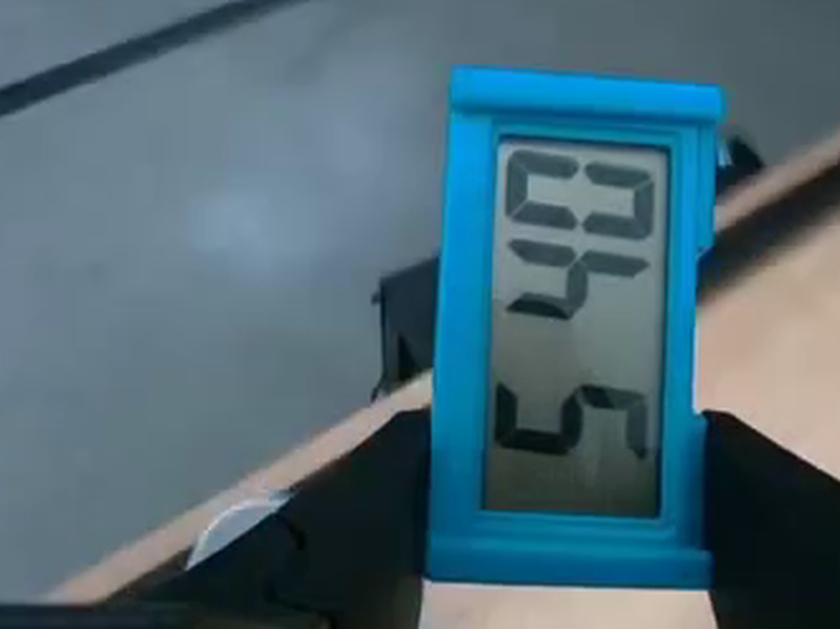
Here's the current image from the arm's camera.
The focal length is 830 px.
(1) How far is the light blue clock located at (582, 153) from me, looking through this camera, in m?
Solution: 0.10 metres.
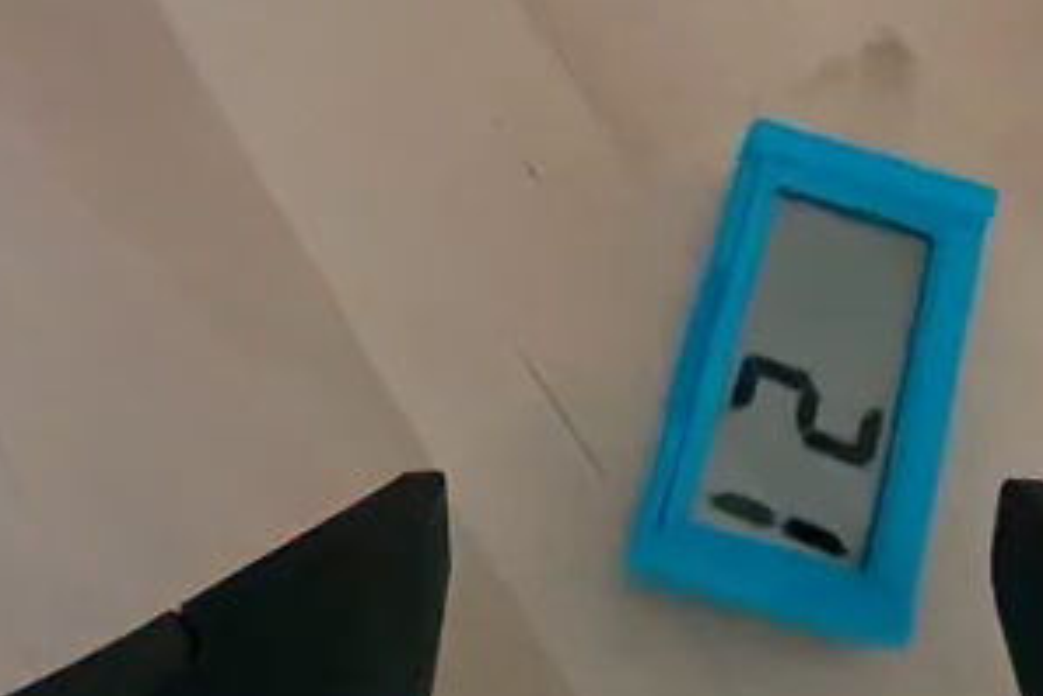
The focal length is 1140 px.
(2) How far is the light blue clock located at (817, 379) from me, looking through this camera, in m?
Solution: 0.15 metres.
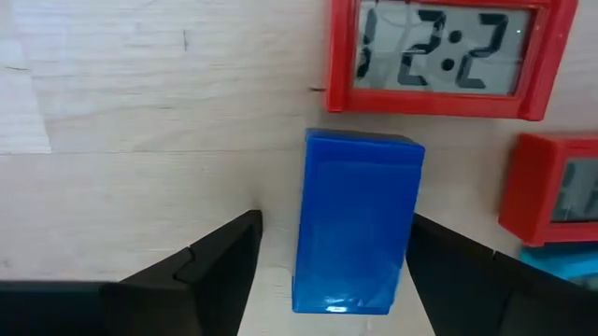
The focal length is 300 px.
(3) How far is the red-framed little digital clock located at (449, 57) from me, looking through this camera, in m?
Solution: 0.08 metres.
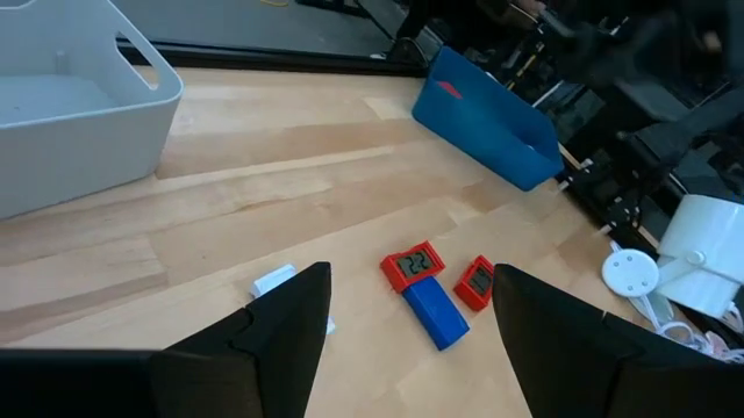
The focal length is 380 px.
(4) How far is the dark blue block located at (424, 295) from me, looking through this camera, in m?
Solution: 0.35 metres.
